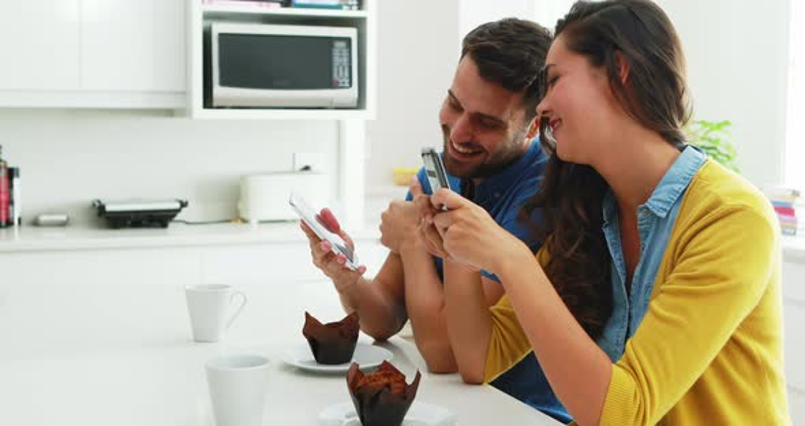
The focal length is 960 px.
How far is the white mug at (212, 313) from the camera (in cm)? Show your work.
Edge pixels: (186, 302), (247, 302)
Real size ~ 10.8 cm
Size in pixels = 247 - 186 = 61 px
Depth = focal length * real size / size in pixels = 960 * 10.8 / 61 = 170.0 cm
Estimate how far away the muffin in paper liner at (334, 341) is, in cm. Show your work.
Edge pixels: (302, 332), (359, 332)
Real size ~ 9.2 cm
Size in pixels = 359 - 302 = 57 px
Depth = focal length * real size / size in pixels = 960 * 9.2 / 57 = 154.9 cm
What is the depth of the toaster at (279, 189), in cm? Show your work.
Edge pixels: (237, 200), (329, 195)
Real size ~ 36.4 cm
Size in pixels = sqrt((329 - 237)**2 + (200 - 195)**2) = 92 px
Depth = focal length * real size / size in pixels = 960 * 36.4 / 92 = 379.8 cm
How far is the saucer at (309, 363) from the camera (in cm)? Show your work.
Edge pixels: (282, 358), (393, 357)
Real size ~ 18.2 cm
Size in pixels = sqrt((393 - 282)**2 + (358 - 357)**2) = 111 px
Depth = focal length * real size / size in pixels = 960 * 18.2 / 111 = 157.4 cm
